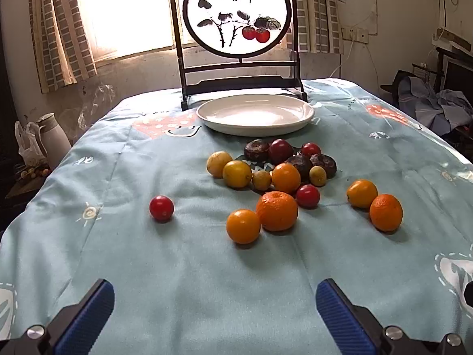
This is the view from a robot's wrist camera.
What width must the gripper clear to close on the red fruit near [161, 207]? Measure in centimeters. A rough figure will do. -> 3
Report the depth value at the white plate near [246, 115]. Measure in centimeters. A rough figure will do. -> 54
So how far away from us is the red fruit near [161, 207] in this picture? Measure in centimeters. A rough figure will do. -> 29
